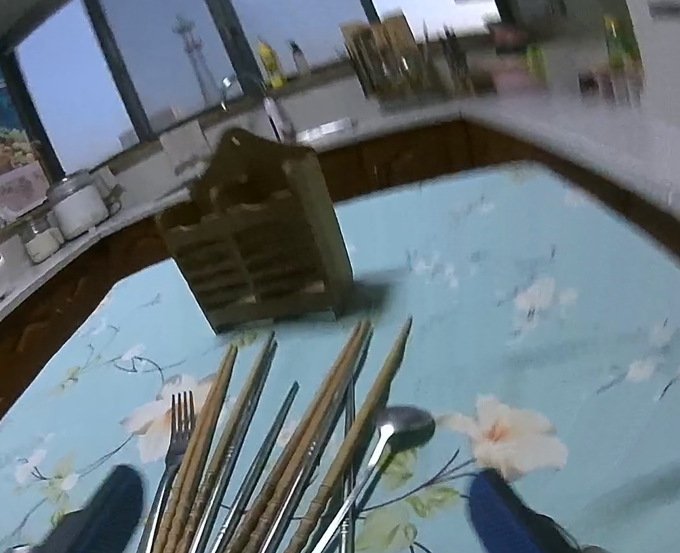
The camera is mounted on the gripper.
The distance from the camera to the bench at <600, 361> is 22.0 cm.
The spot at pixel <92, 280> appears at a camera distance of 142.9 cm.
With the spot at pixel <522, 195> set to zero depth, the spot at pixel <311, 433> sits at -27.3 cm.
